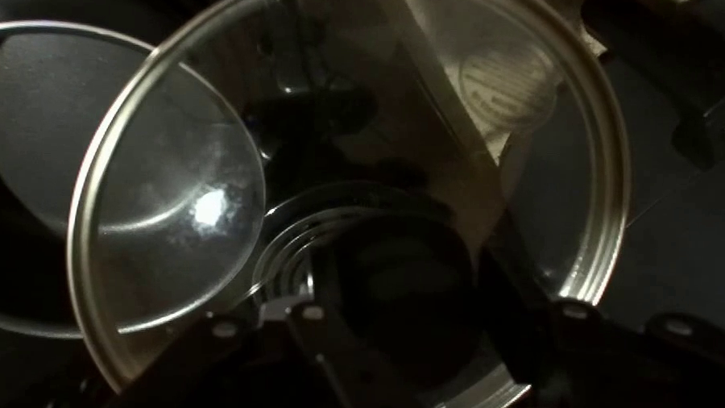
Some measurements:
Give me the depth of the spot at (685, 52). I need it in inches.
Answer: 16
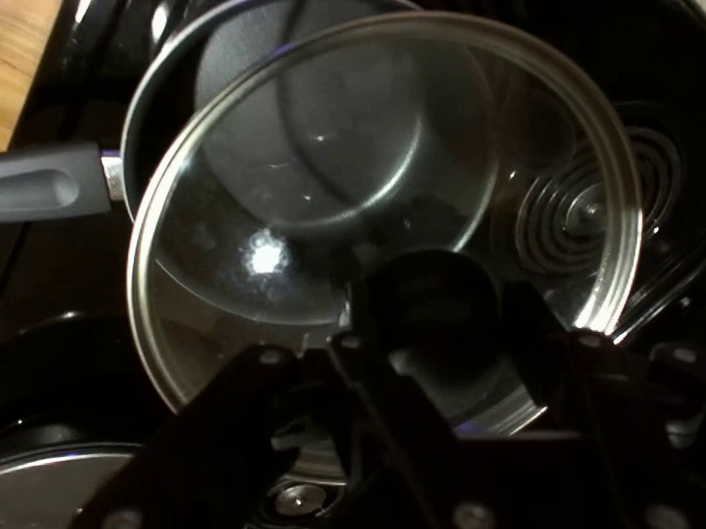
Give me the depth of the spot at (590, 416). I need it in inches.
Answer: 4
